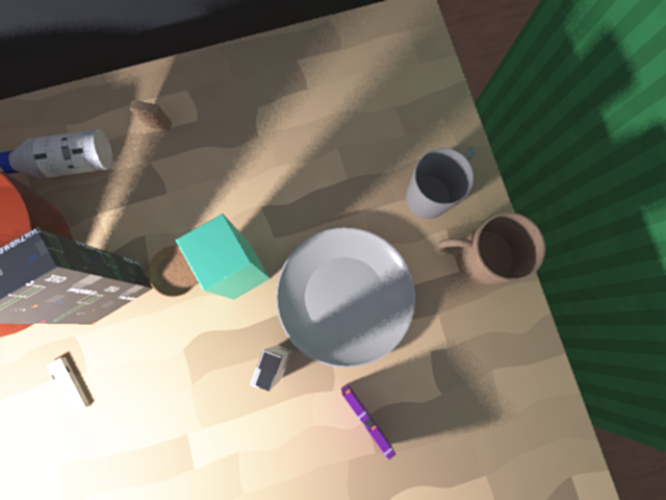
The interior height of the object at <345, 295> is 20 millimeters.
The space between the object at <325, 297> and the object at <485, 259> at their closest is 47 millimeters.
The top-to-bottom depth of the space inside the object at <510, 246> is 89 millimeters.
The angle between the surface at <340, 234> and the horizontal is 36°.
